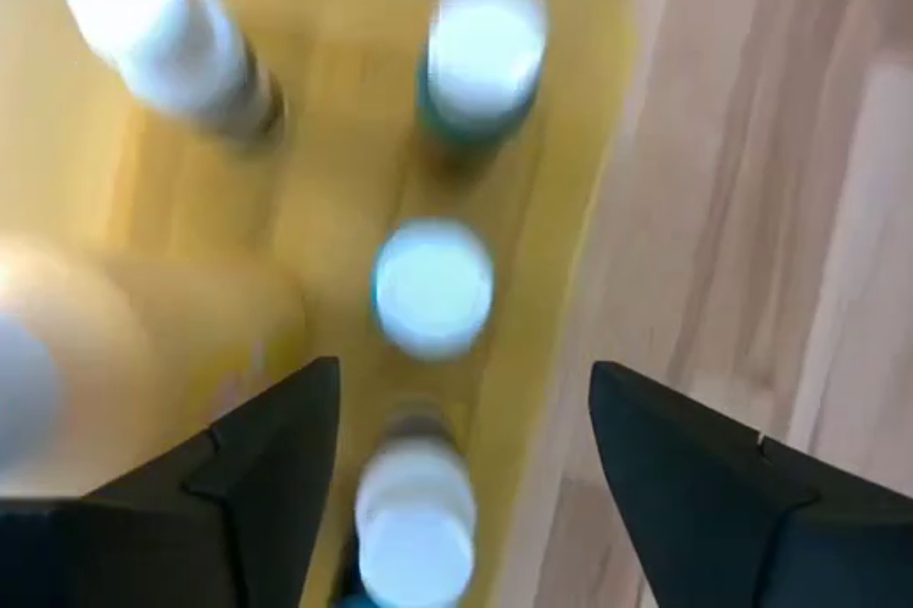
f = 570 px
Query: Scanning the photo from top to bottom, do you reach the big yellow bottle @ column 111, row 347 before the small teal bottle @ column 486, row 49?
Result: No.
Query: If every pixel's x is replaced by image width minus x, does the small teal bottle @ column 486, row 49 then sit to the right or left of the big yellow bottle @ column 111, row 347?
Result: Left.
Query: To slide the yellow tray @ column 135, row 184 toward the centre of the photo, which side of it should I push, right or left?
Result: Left.
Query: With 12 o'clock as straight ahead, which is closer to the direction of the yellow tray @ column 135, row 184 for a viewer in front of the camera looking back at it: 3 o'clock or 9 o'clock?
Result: 3 o'clock.
